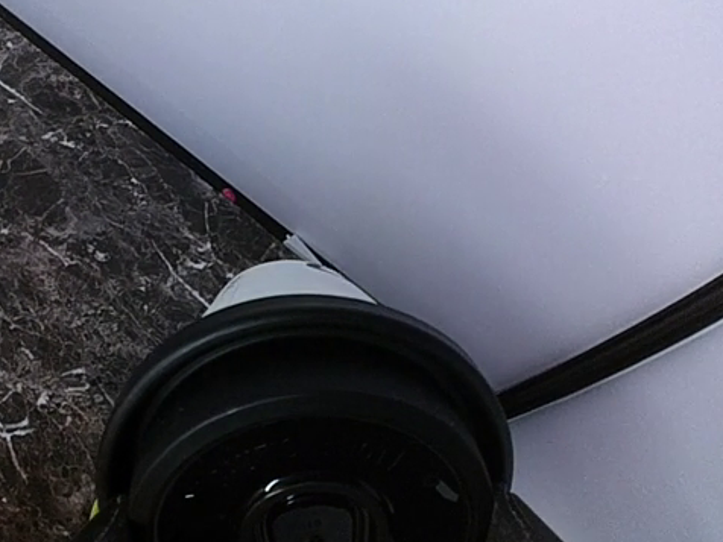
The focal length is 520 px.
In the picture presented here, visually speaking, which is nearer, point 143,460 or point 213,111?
point 143,460

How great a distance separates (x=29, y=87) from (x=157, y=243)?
0.927ft

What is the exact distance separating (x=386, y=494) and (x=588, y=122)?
0.428 meters

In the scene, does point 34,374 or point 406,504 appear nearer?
point 406,504

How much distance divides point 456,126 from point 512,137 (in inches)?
2.17

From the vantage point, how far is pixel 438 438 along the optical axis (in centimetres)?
8.6

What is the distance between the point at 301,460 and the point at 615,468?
1.610 ft

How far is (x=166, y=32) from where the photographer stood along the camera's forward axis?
52.8 cm

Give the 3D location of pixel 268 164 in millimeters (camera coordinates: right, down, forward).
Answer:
(-110, -126, 602)

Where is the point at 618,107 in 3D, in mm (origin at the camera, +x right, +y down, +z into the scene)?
(228, -141, 404)

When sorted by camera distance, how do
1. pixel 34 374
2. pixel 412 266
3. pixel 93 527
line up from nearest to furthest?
pixel 93 527 < pixel 34 374 < pixel 412 266

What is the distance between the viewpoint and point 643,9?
34.3cm

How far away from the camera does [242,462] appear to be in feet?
0.268

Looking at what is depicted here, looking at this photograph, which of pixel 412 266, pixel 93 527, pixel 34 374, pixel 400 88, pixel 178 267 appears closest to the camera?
pixel 93 527

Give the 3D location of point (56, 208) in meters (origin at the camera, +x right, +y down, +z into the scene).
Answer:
(-0.325, -0.067, 0.489)

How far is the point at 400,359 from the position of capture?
0.096 m

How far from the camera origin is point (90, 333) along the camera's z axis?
1.478 feet

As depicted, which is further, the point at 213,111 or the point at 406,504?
the point at 213,111

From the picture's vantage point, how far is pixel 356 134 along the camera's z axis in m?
0.530

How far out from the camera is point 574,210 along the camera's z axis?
0.486m

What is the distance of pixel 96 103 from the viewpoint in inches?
22.78

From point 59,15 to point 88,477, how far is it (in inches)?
23.17
